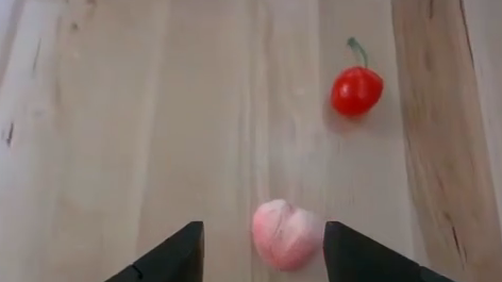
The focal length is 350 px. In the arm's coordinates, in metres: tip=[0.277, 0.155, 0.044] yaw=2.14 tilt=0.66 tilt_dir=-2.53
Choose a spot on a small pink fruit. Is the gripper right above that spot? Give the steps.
Small pink fruit: pixel (285, 235)
Where the gripper would land: (266, 252)
Error right in the picture ≈ 0.008 m
Error up in the picture ≈ 0.007 m
Picture right, in the arm's axes = (cos(yaw), sin(yaw)) = (cos(2.14), sin(2.14)) = (-0.539, 0.842)
Picture up, in the arm's axes = (-sin(yaw), cos(yaw)) = (-0.842, -0.539)
Move = error right * picture right + error up * picture up = 0.008 * (-0.539, 0.842) + 0.007 * (-0.842, -0.539) = (-0.010, 0.003) m
Target = tip + move = (0.277, 0.155) + (-0.010, 0.003) = (0.267, 0.158) m
Distance to move = sqrt((-0.010)^2 + 0.003^2) = 0.010 m
Lined up (within 0.02 m)? 0.010 < 0.02, so yes
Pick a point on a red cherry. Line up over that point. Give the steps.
Red cherry: pixel (355, 89)
Where the gripper would land: (266, 252)
Error right in the picture ≈ 0.046 m
Error up in the picture ≈ 0.080 m
Picture right, in the arm's axes = (cos(yaw), sin(yaw)) = (cos(2.14), sin(2.14)) = (-0.539, 0.842)
Picture up, in the arm's axes = (-sin(yaw), cos(yaw)) = (-0.842, -0.539)
Move = error right * picture right + error up * picture up = 0.046 * (-0.539, 0.842) + 0.080 * (-0.842, -0.539) = (-0.092, -0.004) m
Target = tip + move = (0.277, 0.155) + (-0.092, -0.004) = (0.185, 0.151) m
Distance to move = sqrt((-0.092)^2 + (-0.004)^2) = 0.092 m
Lined up already (within 0.02 m)? 0.092 >= 0.02, so no
